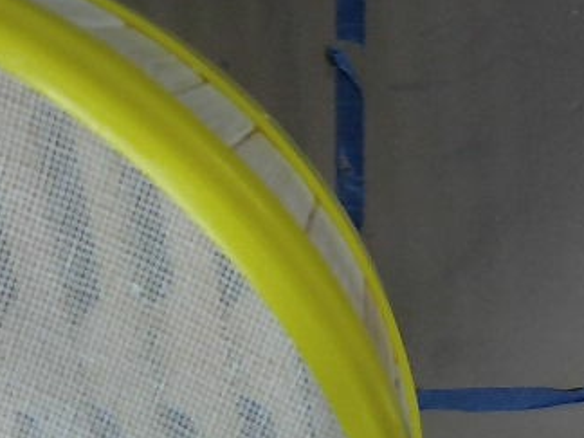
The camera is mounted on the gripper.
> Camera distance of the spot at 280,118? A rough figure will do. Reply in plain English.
Depth: 29 cm.
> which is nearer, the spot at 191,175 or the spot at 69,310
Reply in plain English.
Should be the spot at 191,175.
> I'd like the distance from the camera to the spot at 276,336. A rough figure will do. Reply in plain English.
Approximately 14 cm.
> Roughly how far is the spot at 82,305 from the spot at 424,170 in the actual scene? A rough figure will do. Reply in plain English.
approx 17 cm
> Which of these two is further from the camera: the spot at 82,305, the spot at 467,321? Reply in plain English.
That's the spot at 467,321.
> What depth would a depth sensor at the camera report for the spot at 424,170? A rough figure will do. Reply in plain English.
30 cm.
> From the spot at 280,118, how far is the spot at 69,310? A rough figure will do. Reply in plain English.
approx 15 cm
